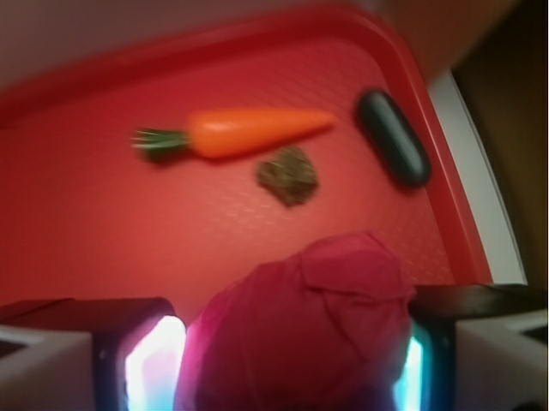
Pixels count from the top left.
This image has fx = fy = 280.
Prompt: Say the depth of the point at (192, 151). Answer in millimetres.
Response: 197

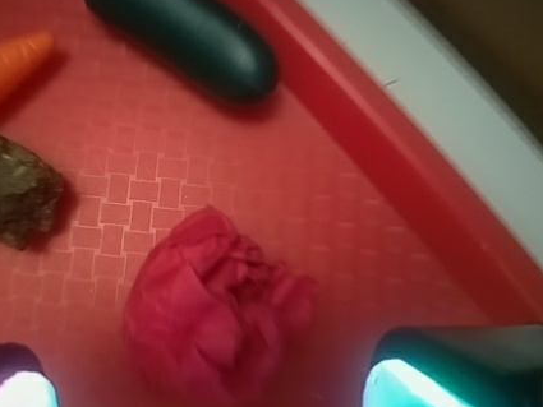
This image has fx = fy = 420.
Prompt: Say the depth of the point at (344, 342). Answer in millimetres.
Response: 136

